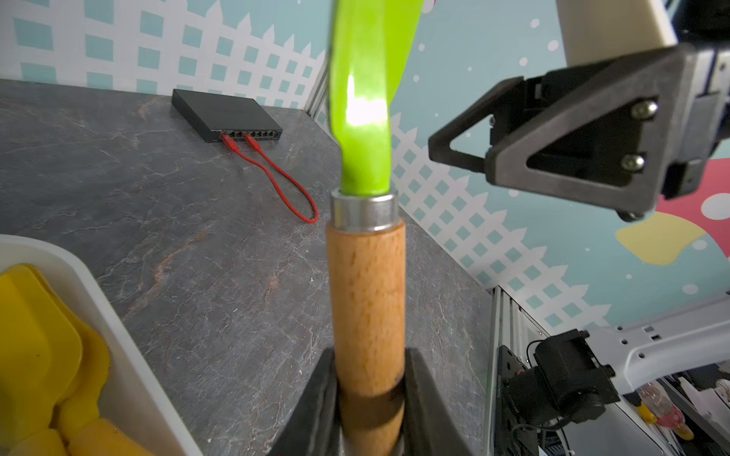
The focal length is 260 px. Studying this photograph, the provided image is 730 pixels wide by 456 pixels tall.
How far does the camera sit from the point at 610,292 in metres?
0.583

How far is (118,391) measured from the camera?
6.28 inches

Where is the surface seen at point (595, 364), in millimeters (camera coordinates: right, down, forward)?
(303, 181, 340)

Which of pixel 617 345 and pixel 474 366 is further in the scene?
pixel 474 366

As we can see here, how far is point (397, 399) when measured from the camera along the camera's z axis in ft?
0.204

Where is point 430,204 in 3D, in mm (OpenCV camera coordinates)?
(175, -44, 725)

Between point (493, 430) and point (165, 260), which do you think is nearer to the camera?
point (165, 260)

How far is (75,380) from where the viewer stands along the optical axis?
0.156 m

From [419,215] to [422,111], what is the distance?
0.877 ft

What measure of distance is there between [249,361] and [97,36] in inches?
18.64

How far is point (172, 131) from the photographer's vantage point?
0.396m

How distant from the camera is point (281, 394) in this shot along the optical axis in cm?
24.4

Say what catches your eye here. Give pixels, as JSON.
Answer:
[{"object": "wooden handle", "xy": [368, 300]}]

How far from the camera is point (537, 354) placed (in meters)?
0.382

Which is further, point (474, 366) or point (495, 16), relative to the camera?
point (495, 16)

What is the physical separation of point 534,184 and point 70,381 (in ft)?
0.908

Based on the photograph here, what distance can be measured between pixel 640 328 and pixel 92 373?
1.838 ft

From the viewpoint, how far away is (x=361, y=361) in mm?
57
